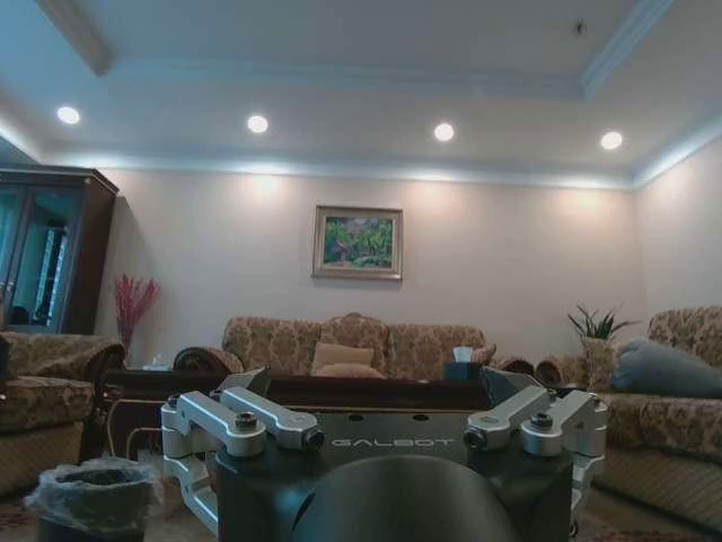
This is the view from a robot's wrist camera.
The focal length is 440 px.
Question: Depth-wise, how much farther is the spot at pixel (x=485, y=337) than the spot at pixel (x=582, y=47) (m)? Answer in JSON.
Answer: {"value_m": 0.86}

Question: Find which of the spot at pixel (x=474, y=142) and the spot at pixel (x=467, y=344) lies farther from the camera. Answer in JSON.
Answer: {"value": "spot at pixel (x=474, y=142)"}

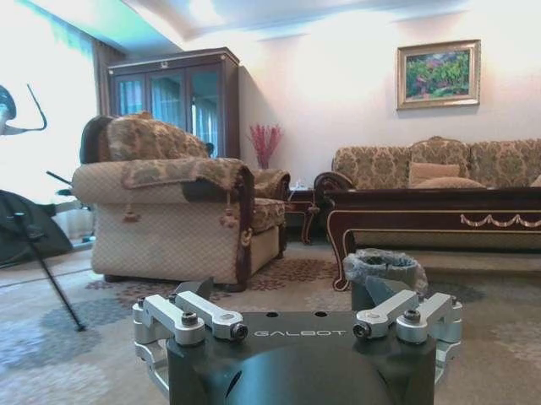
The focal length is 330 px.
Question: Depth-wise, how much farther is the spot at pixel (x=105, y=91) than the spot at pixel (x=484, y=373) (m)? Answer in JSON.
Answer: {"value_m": 3.09}

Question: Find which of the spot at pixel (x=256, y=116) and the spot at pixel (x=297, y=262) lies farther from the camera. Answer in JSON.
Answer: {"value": "spot at pixel (x=256, y=116)"}

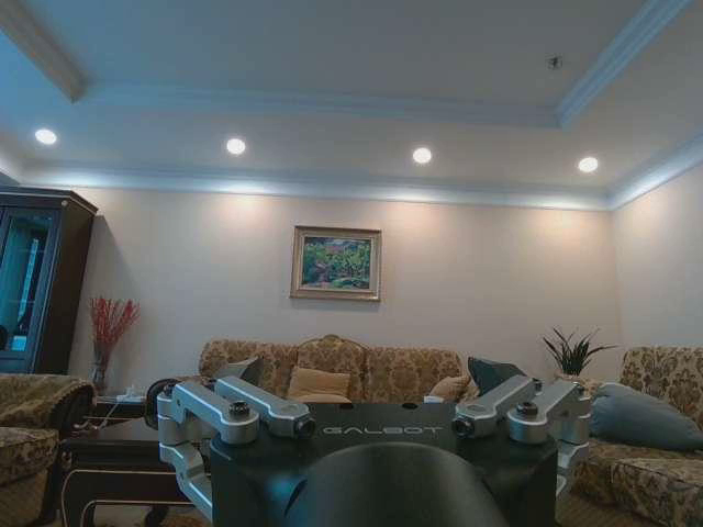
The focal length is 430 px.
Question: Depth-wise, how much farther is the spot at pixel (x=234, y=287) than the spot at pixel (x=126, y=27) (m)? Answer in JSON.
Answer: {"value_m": 1.25}

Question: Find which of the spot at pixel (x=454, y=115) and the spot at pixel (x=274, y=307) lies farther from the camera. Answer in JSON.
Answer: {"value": "spot at pixel (x=274, y=307)"}

